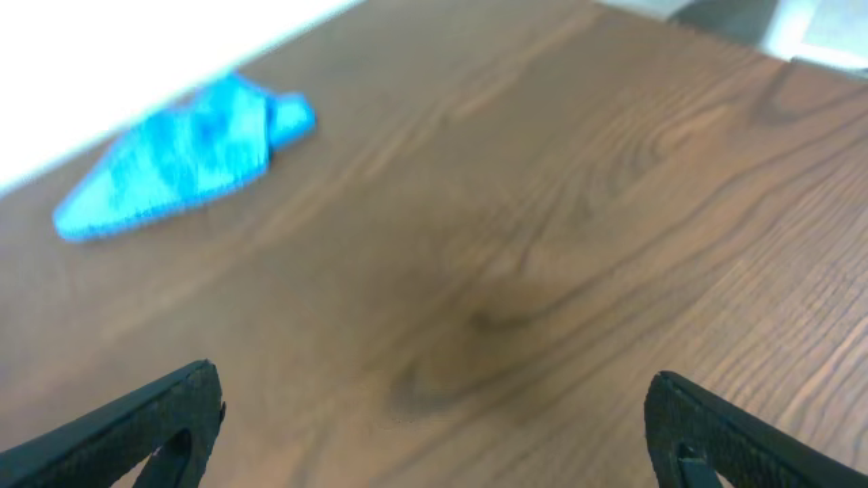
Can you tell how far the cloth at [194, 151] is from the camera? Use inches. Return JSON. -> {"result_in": 18.1}
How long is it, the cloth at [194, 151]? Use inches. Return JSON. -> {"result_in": 11.4}
